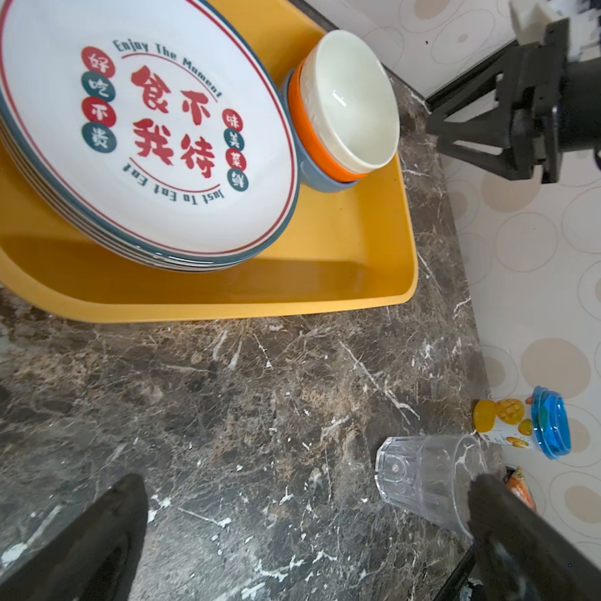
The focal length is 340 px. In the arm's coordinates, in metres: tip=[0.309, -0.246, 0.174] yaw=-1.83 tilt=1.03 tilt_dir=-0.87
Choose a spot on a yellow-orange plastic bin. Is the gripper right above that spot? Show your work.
Yellow-orange plastic bin: at (340, 262)
Spot straight below the gripper: (119, 456)
Gap right in the image ≈ 0.200 m
Gap up in the image ≈ 0.178 m
Image right, in the arm's axes = (cos(yaw), sin(yaw)) = (cos(-1.83), sin(-1.83)) = (-0.256, -0.967)
Image up, in the arm's axes = (-sin(yaw), cos(yaw)) = (0.967, -0.256)
Move = gap right * image right + gap up * image up = 0.200 * (-0.256, -0.967) + 0.178 * (0.967, -0.256) = (0.121, -0.239) m
Goal = tip + move = (0.309, -0.246) + (0.121, -0.239) = (0.430, -0.485) m
Length of the move = sqrt(0.121^2 + (-0.239)^2) = 0.268 m
Lined up (within 0.02 m)? 0.268 >= 0.02, so no
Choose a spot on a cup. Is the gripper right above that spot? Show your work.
Cup: at (428, 468)
Spot straight below the gripper: (119, 456)
Gap right in the image ≈ 0.255 m
Gap up in the image ≈ -0.022 m
Image right, in the arm's axes = (cos(yaw), sin(yaw)) = (cos(-1.83), sin(-1.83)) = (-0.256, -0.967)
Image up, in the arm's axes = (-sin(yaw), cos(yaw)) = (0.967, -0.256)
Move = gap right * image right + gap up * image up = 0.255 * (-0.256, -0.967) + (-0.022) * (0.967, -0.256) = (-0.087, -0.241) m
Goal = tip + move = (0.309, -0.246) + (-0.087, -0.241) = (0.222, -0.487) m
Length of the move = sqrt((-0.087)^2 + (-0.241)^2) = 0.256 m
Lined up (within 0.02 m)? 0.256 >= 0.02, so no
